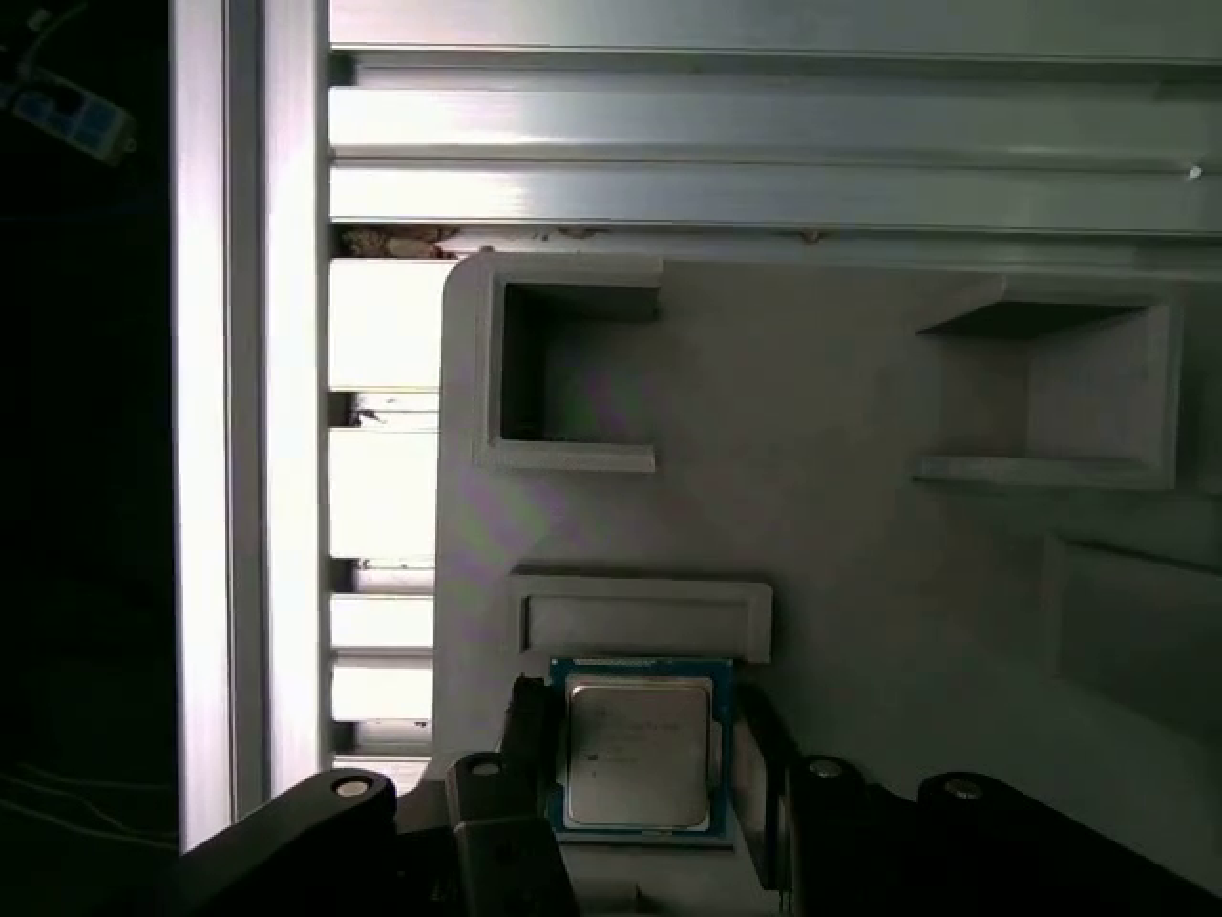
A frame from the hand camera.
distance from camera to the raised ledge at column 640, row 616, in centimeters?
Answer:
16.6 centimeters
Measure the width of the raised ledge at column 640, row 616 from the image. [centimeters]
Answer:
1.7 centimeters
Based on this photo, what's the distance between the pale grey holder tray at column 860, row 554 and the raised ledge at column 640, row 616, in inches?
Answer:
2.1 inches
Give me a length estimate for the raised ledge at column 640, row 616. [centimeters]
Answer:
5.7 centimeters
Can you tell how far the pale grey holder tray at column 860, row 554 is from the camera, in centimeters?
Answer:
17.4 centimeters
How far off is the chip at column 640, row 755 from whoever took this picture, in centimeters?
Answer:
15.5 centimeters
